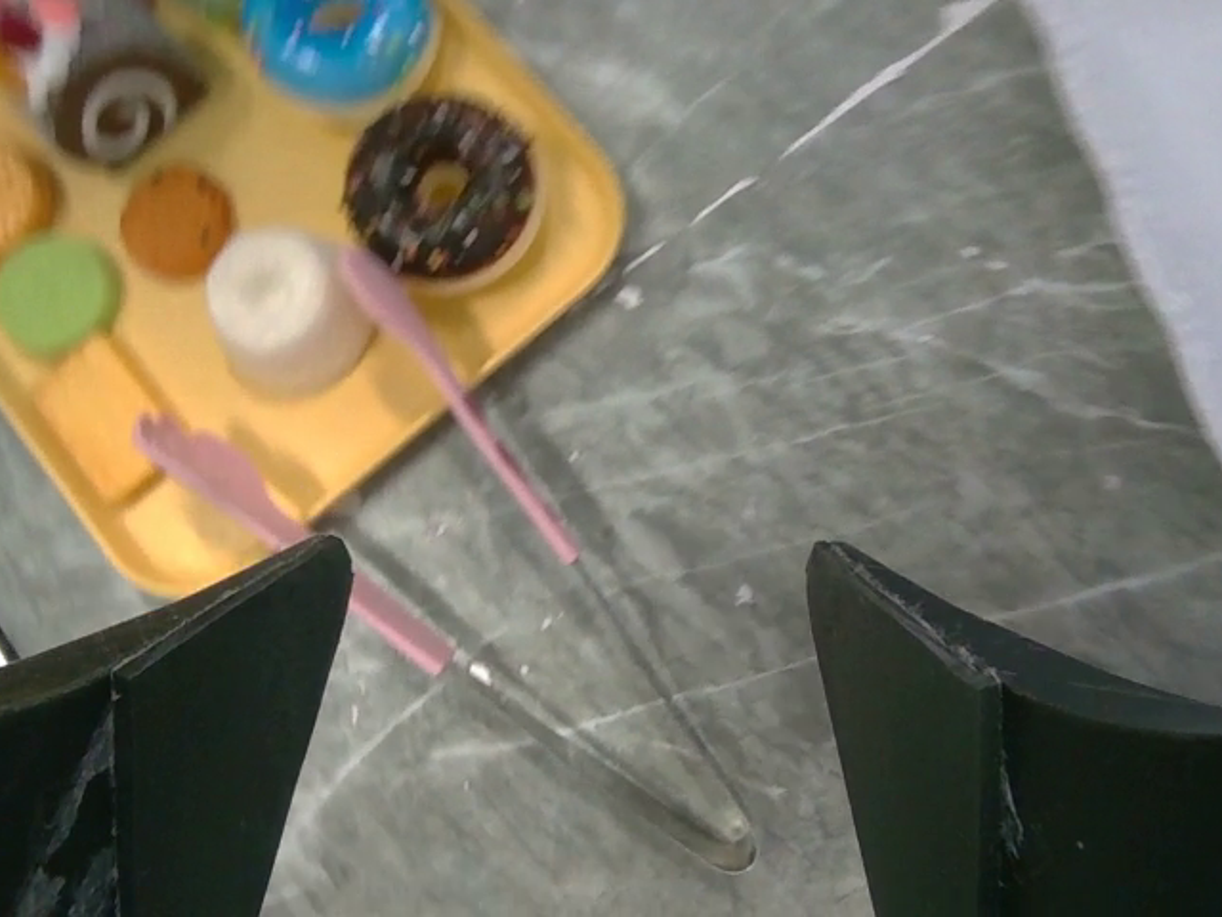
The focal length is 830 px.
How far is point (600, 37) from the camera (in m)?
0.310
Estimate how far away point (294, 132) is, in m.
0.310
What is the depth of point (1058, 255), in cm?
29.2
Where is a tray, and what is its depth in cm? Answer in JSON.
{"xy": [321, 440], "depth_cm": 29.6}
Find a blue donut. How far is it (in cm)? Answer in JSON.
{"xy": [338, 48], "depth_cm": 28.2}
